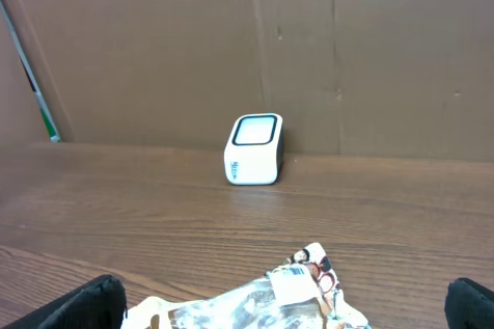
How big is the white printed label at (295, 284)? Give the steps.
Real size ≈ 3.7 cm
Edges: (274, 292), (312, 278)
Size in pixels = √((312 - 274)² + (292 - 278)²) = 40 px
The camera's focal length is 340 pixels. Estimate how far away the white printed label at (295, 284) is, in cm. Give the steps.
Depth = focal length × real size / size in pixels = 340 × 3.7 / 40 = 31.4 cm
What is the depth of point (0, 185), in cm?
68.7
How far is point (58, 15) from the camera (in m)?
0.79
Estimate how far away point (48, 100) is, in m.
0.95
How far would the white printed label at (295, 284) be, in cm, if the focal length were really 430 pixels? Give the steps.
Depth = focal length × real size / size in pixels = 430 × 3.7 / 40 = 39.8 cm
